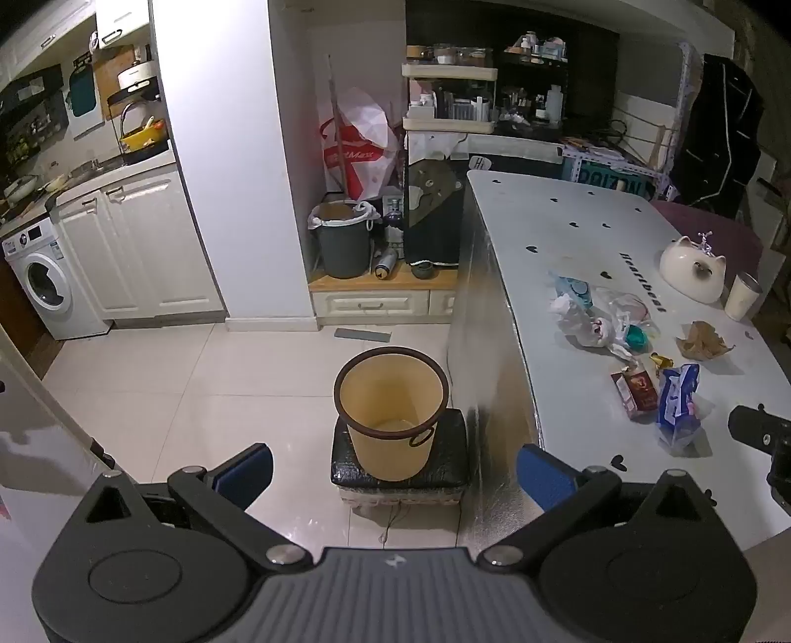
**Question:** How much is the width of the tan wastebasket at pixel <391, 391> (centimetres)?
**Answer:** 22.9 cm.

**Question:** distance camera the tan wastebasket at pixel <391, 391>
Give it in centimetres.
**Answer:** 95.4 cm.

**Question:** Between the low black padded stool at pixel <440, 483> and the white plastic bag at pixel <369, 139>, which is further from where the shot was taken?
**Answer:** The white plastic bag.

